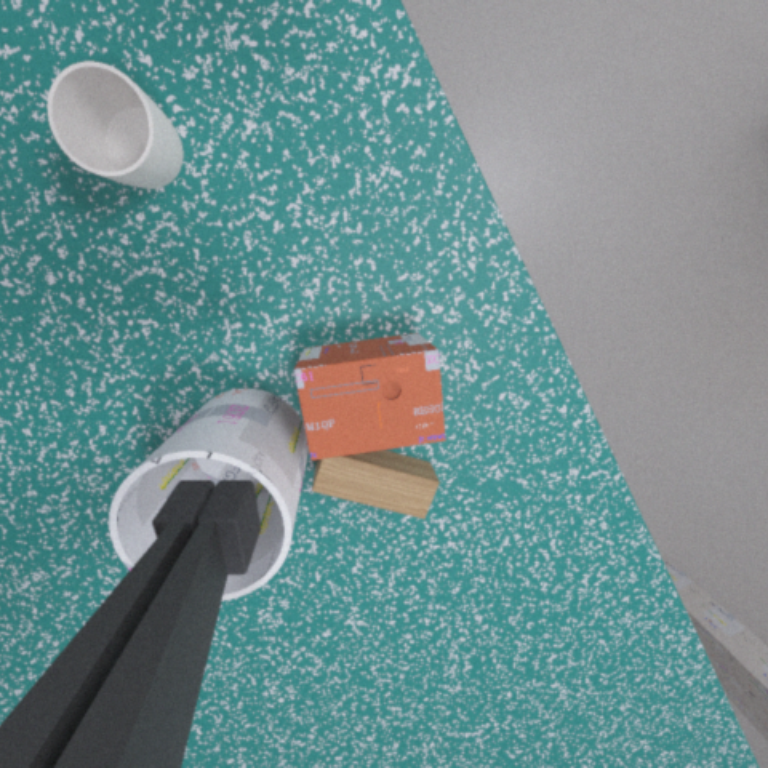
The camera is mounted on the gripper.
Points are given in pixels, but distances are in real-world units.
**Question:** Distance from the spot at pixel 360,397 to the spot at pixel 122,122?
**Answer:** Roughly 8 in

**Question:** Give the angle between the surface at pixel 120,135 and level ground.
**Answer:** Roughly 0 deg

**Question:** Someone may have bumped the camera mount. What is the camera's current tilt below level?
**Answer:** Roughly 73 deg

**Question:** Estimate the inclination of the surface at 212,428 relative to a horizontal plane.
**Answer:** Roughly 90 deg

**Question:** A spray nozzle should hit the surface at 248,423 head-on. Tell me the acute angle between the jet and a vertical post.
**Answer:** Roughly 90 deg

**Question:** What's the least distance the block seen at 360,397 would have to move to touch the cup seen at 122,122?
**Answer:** Roughly 5 in

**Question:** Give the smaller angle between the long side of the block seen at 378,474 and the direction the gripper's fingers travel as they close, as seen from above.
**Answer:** Roughly 18 deg

